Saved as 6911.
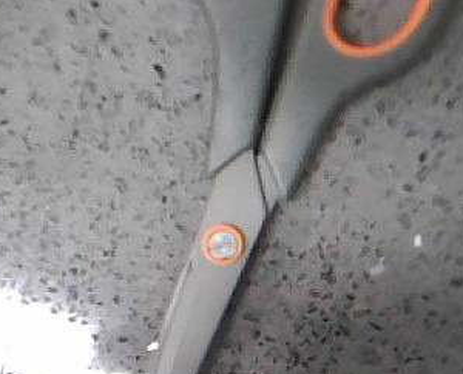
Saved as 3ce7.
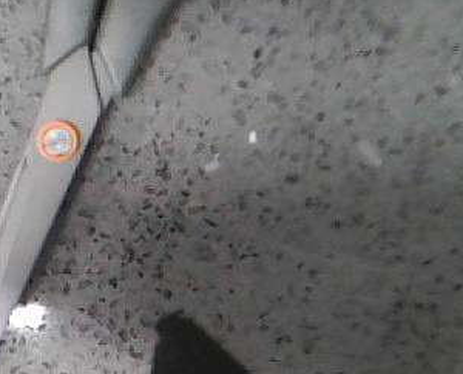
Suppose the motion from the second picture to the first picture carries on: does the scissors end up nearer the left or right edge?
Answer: right
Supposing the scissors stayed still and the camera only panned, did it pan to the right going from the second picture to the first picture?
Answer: no
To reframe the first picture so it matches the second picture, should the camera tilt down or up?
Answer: down
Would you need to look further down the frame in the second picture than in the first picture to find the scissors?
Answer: no
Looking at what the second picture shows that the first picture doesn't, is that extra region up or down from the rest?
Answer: down
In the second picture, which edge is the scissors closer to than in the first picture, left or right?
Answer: left
